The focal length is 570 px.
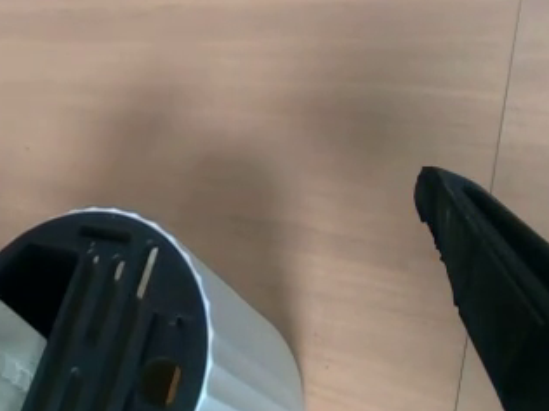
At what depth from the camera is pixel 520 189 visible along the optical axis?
1.525ft

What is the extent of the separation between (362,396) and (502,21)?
0.34 meters

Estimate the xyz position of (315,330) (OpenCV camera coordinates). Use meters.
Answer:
(0.028, 0.094, 0.444)

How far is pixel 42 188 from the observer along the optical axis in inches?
22.58

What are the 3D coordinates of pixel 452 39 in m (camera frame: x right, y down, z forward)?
(0.154, -0.148, 0.541)

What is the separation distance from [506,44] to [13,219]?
0.49 metres

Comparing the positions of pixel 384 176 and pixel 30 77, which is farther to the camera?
pixel 30 77

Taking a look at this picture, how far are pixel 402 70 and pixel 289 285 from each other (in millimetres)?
224

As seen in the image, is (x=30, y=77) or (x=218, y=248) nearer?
(x=218, y=248)

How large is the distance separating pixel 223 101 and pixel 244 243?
0.532ft

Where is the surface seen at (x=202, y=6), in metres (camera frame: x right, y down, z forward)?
(-0.081, -0.223, 0.628)

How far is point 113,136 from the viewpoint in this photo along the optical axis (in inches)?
23.07

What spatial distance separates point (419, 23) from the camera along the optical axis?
1.814ft

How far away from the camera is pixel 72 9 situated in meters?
0.68

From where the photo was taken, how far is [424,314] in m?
0.43

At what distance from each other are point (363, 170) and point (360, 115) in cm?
5.9

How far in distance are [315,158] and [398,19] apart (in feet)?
0.53

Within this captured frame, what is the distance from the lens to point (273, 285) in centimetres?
46.7

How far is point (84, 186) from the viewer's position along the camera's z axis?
0.56m

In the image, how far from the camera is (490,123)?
0.50 meters
